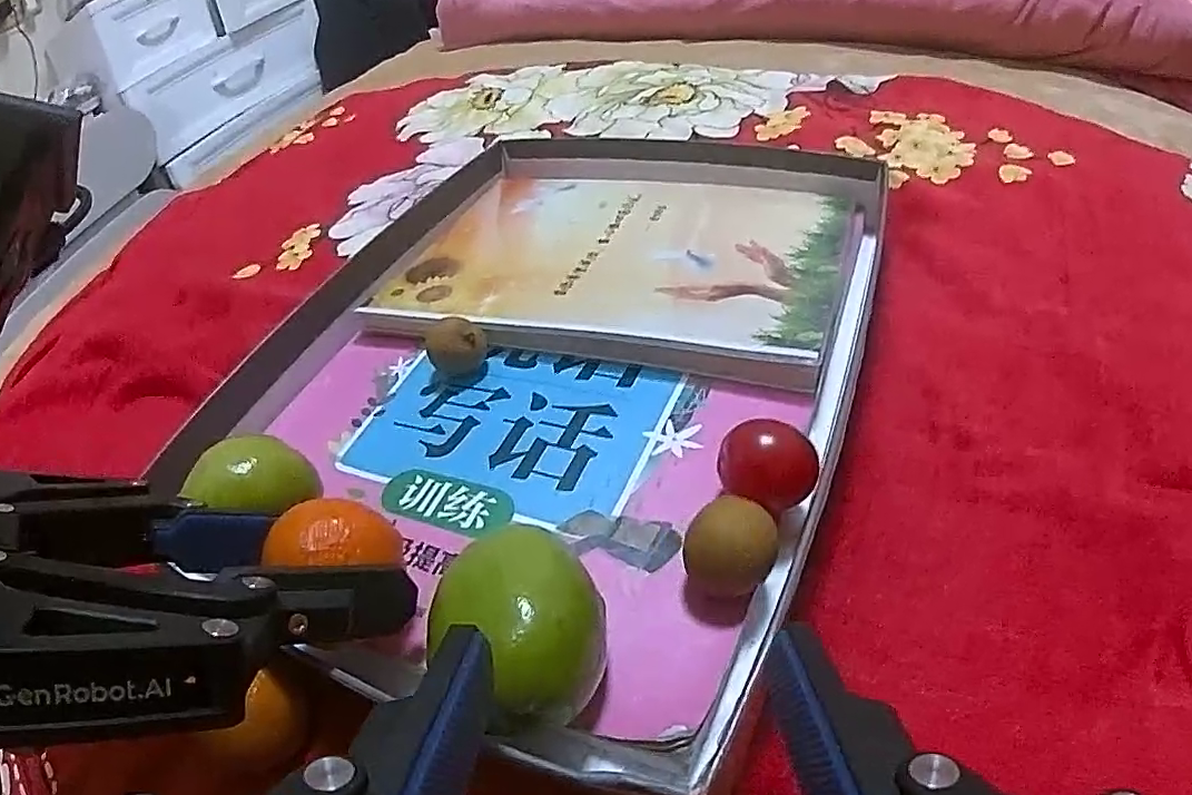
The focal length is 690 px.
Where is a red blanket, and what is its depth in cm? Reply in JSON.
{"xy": [1154, 520], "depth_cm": 17.1}
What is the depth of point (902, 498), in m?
0.195
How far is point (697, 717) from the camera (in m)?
0.161
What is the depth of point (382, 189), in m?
0.402
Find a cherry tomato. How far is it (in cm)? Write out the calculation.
Pixel: (765, 460)
Opposite edges: (722, 441), (815, 486)
Apparent size = √((815 - 722)² + (486 - 441)²) = 103 px
True size ≈ 2.9 cm
Depth = focal length · true size / apparent size = 690 · 2.9 / 103 = 19.4 cm
